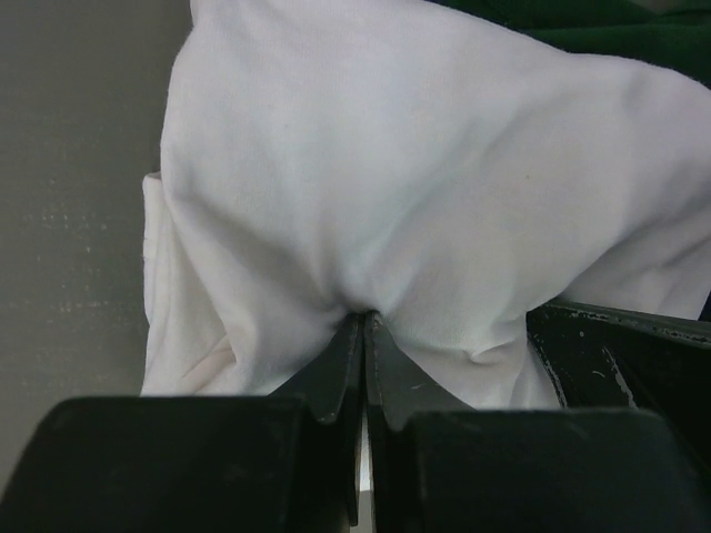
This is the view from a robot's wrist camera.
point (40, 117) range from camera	13.3 centimeters
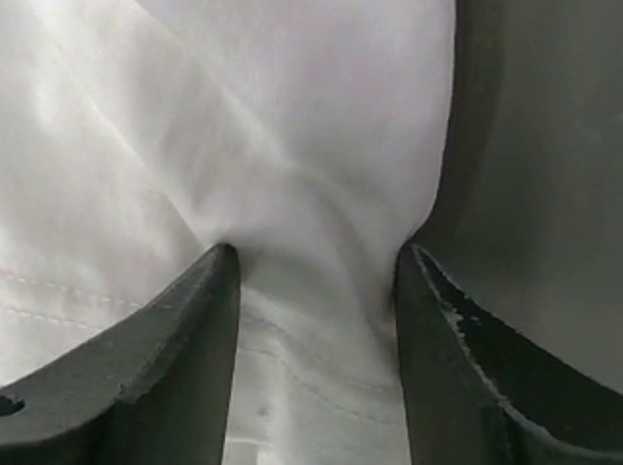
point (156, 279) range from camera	15.1 centimeters
